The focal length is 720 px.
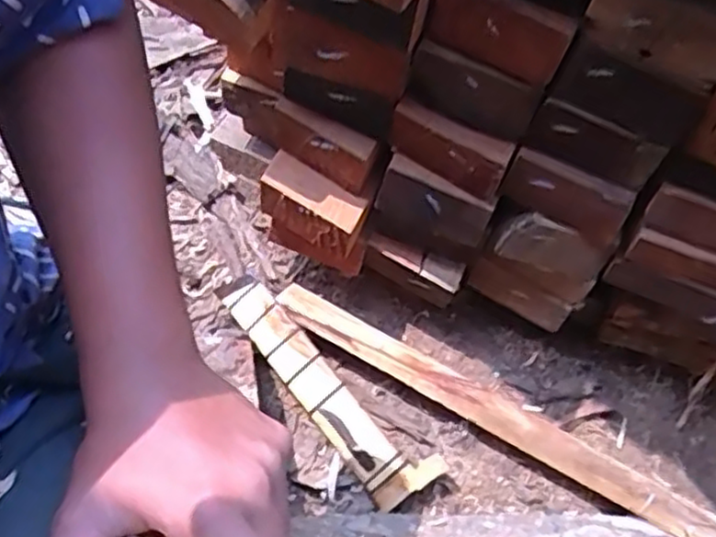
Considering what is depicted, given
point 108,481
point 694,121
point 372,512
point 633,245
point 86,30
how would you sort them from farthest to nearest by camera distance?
point 372,512, point 633,245, point 694,121, point 86,30, point 108,481

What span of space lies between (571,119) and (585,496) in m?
0.45

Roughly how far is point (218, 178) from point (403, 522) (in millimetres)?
516

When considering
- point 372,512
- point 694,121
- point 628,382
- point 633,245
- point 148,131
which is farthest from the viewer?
point 628,382

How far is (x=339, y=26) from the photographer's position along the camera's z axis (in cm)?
65.2

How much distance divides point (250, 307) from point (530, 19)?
0.47m

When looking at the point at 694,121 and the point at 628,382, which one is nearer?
the point at 694,121

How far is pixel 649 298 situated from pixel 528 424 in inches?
8.12

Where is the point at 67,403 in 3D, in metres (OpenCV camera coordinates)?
(-0.153, 0.071, 0.381)

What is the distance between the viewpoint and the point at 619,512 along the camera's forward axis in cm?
83.0

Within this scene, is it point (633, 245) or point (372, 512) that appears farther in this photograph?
point (372, 512)

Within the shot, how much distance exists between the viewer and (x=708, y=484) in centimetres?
87.2

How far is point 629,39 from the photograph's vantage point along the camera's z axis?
58.4cm

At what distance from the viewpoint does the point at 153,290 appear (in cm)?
34.9

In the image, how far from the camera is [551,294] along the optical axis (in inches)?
32.44

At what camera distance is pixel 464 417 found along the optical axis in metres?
0.84

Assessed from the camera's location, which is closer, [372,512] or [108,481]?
[108,481]

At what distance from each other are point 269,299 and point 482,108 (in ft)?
1.16

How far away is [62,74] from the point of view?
0.33 meters

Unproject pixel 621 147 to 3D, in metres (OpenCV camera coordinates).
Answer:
(0.234, -0.107, 0.641)

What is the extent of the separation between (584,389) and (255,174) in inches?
20.62

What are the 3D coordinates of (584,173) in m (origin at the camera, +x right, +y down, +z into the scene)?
(0.213, -0.090, 0.681)

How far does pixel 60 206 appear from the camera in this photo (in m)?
0.34
